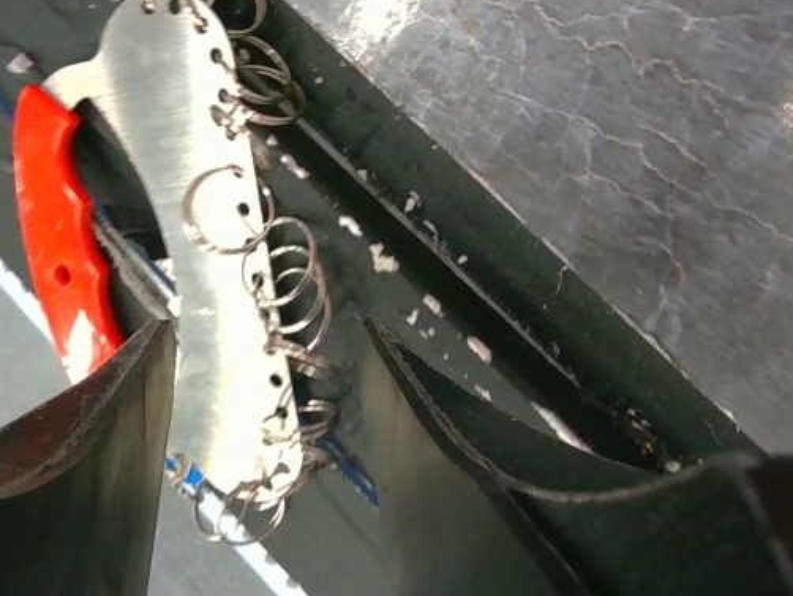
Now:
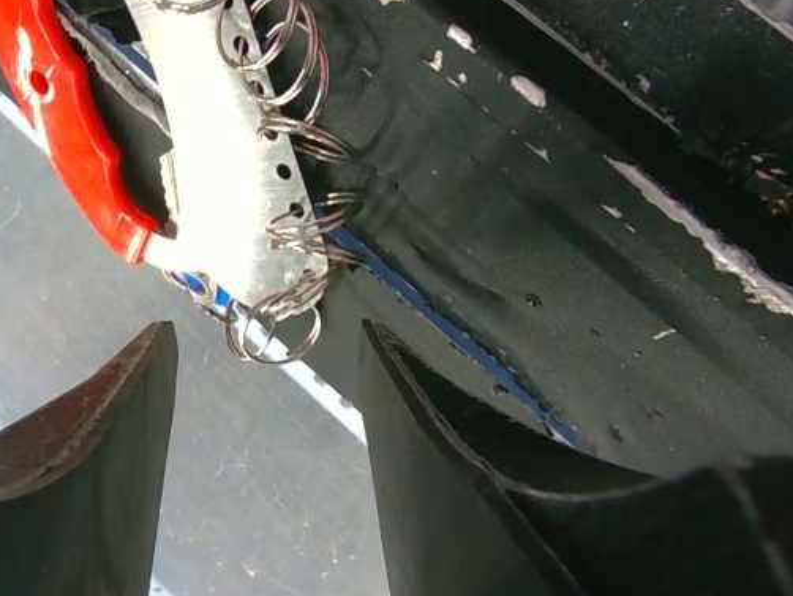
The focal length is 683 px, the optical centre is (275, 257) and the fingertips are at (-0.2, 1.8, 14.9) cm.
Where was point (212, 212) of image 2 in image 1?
[203, 404]
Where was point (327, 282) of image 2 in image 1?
[298, 478]
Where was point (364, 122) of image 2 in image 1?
[348, 349]
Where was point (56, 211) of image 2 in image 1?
[33, 379]
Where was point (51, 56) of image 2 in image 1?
[79, 255]
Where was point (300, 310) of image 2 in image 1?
[270, 504]
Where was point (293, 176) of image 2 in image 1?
[283, 385]
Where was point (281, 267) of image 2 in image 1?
[258, 457]
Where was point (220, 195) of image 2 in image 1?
[214, 391]
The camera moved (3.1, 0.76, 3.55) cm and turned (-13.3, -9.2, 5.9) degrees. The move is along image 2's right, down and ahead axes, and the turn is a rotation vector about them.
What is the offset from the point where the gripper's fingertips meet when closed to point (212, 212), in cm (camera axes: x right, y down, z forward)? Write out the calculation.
Match in image 1: (203, 404)
Lens distortion: small
With the camera's turn undone = (203, 404) rotated by (13.3, 9.2, -5.9) degrees = (321, 244)
Disparity in x = 321 - 212 = 109 px
Pixels from centre = 321 - 275 = 46 px
Depth = (focal length * move right - pixels from centre * move ahead) / disparity = (683 * 3.1 - 46 * 3.55) / 109 = (2117.3 - 163.3) / 109 = 1954 / 109 = 17.9 cm
Right of the camera = (x - centre x) * depth / focal length = (212 - 275) * 17.9 / 683 = -1.7 cm
Down from the camera = (y - centre y) * depth / focal length = (212 - 257) * 17.9 / 683 = -1.2 cm
From the fingertips = (right, down, depth) - fingertips = (-1.7, -1.2, 17.9) - (-0.2, 1.8, 14.9) = (-1.5, -3.0, 3.0) cm
Between the fingers? no
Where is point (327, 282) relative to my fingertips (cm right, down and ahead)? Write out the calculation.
Match in image 1: (298, 478)
Lens distortion: small
With the camera's turn undone = (298, 478) rotated by (13.3, 9.2, -5.9) degrees = (420, 306)
Disparity in x = 420 - 327 = 93 px
Pixels from centre = 420 - 275 = 145 px
Depth = (focal length * move right - pixels from centre * move ahead) / disparity = (683 * 3.1 - 145 * 3.55) / 93 = (2117.3 - 514.75) / 93 = 1602.55 / 93 = 17.2 cm
Right of the camera = (x - centre x) * depth / focal length = (327 - 275) * 17.2 / 683 = 1.3 cm
Down from the camera = (y - centre y) * depth / focal length = (282 - 257) * 17.2 / 683 = 0.6 cm
From the fingertips = (right, down, depth) - fingertips = (1.3, 0.6, 17.2) - (-0.2, 1.8, 14.9) = (1.5, -1.2, 2.3) cm
Between the fingers? no
